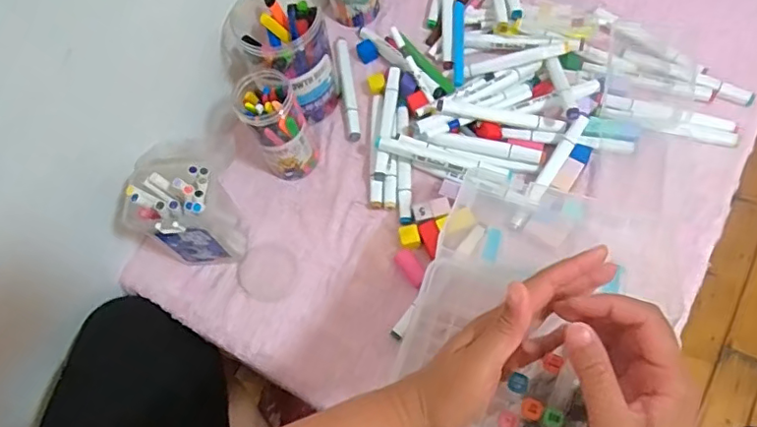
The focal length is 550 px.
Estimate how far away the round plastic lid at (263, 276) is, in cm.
60.3
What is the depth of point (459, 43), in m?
0.676
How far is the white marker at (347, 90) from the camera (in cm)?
68.6
